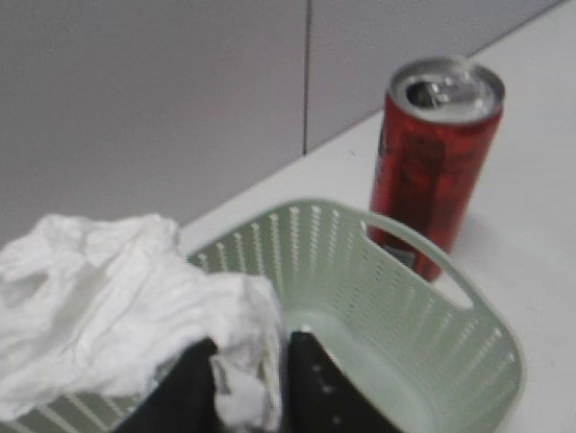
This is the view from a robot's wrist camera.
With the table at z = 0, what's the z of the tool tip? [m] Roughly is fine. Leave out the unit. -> 0.21
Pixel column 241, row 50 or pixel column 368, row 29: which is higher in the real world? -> pixel column 241, row 50
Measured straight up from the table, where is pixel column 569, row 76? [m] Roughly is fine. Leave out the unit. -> 0.00
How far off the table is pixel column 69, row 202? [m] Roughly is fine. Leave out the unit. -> 0.09
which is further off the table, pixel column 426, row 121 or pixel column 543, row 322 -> pixel column 426, row 121
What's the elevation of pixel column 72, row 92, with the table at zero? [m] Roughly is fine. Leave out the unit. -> 0.16
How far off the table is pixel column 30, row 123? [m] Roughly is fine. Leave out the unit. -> 0.16
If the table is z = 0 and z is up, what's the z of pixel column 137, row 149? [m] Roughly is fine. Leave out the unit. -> 0.10
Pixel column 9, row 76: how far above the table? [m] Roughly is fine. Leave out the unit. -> 0.19
